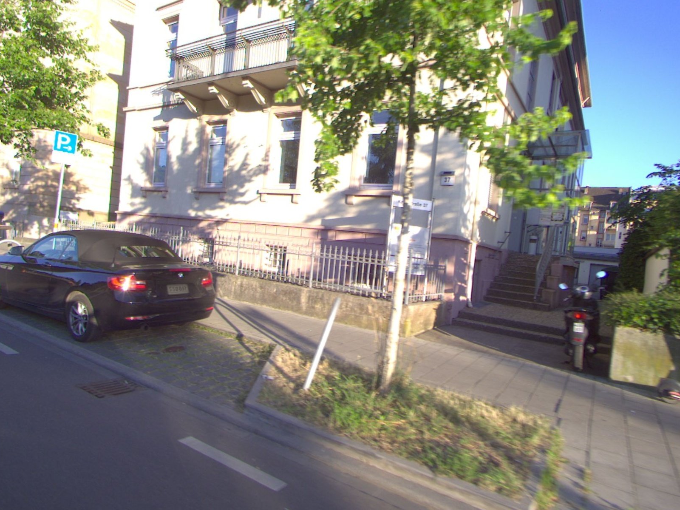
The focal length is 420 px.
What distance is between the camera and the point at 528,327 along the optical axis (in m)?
8.21

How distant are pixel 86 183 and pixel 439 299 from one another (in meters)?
19.8

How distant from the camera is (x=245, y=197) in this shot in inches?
479

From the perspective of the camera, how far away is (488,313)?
9.10m

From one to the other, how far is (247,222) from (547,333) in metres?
8.08

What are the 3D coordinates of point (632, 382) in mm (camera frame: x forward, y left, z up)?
(5352, -3793, -1595)

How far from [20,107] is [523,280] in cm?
1255

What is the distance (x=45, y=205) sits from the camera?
19970 mm

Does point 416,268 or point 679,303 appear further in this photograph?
point 416,268

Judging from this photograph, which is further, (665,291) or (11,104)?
(11,104)

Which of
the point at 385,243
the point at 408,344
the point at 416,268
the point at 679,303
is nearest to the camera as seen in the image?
the point at 679,303

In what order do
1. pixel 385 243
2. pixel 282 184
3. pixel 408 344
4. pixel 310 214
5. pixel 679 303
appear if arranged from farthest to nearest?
pixel 282 184, pixel 310 214, pixel 385 243, pixel 408 344, pixel 679 303

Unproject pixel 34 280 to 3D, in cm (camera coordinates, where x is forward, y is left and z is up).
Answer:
(619, 447, -36)

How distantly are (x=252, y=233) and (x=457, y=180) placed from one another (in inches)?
233

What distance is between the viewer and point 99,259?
5.68 m

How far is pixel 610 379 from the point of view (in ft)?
18.2

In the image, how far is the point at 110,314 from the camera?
17.2 feet

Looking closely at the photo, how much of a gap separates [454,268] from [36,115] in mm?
9494

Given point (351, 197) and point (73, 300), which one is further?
point (351, 197)

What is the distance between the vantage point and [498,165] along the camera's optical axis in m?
2.98

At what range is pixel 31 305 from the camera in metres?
6.14

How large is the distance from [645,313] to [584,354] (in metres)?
0.91

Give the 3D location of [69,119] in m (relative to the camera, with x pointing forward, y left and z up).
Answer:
(10.34, 6.57, 3.15)
